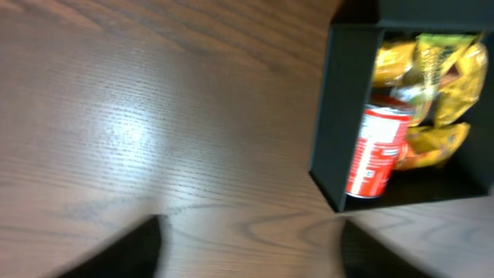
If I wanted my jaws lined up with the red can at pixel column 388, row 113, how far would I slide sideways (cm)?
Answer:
For the red can at pixel column 388, row 113: 13.3 cm to the right.
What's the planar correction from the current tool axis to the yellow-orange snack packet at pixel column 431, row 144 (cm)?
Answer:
To center the yellow-orange snack packet at pixel column 431, row 144 on the tool axis, the gripper moves 22.4 cm to the right and 6.7 cm down.
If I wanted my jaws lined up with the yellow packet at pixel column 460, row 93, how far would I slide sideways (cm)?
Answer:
For the yellow packet at pixel column 460, row 93: 23.7 cm to the right.
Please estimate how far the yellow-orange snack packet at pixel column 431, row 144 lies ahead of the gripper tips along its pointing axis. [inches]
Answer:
7.9 in from the fingertips.
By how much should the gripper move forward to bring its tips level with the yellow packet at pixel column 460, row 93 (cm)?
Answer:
20.2 cm forward.
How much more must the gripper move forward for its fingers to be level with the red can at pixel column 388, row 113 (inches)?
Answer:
6.0 in forward.
